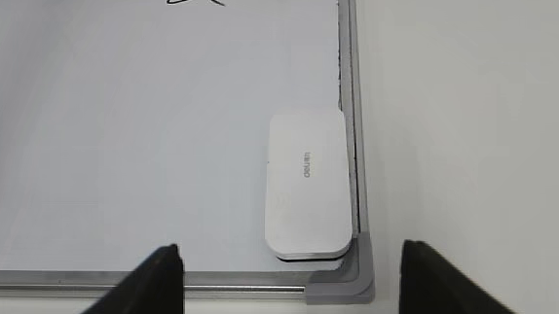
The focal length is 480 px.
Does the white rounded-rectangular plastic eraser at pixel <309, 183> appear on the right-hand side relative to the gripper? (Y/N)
Y
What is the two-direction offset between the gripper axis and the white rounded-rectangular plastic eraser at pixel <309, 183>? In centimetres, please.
1.9 cm to the right and 8.2 cm down
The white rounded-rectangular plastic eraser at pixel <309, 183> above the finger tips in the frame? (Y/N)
Y
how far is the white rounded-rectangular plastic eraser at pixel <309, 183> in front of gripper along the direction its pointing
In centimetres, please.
about 22.5 cm
